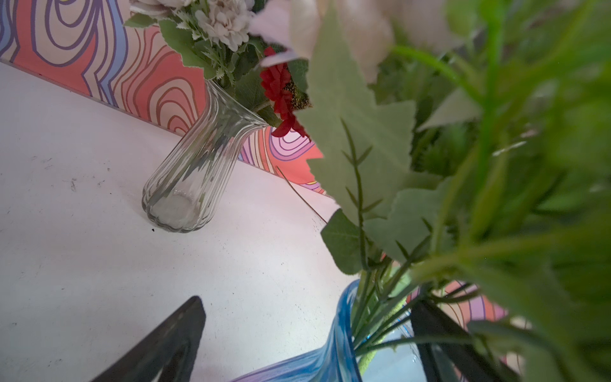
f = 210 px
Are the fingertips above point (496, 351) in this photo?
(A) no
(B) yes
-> B
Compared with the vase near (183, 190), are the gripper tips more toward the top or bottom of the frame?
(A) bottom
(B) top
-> A
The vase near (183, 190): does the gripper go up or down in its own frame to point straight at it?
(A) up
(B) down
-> B
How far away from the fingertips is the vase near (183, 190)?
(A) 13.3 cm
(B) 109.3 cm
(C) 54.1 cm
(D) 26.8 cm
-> D
